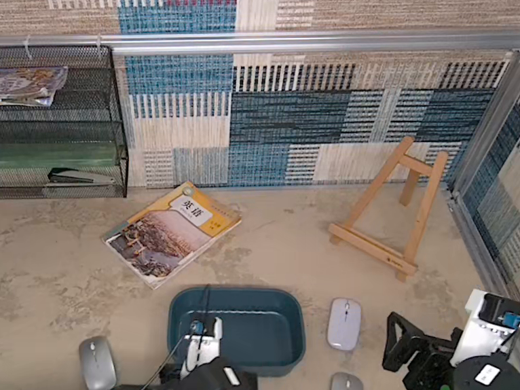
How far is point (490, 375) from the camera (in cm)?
48.6
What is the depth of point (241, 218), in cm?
114.2
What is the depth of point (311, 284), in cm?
104.8
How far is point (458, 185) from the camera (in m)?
1.236
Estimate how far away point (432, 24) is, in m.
0.954
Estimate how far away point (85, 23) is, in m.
0.938
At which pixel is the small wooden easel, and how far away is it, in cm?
(360, 242), 106.5 cm
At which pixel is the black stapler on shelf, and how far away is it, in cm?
(58, 175), 110.8 cm
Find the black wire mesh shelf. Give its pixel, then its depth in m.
(72, 147), 1.138 m
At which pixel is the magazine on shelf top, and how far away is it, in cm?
(32, 85), 88.7 cm
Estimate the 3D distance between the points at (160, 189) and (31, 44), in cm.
44.4
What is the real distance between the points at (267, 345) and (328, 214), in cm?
37.6
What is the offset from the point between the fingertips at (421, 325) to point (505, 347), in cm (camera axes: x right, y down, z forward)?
3.0, 0.2, -13.5
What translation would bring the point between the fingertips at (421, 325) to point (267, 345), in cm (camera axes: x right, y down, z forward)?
-16.5, 8.5, 28.5
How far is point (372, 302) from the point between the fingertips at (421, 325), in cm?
34.8
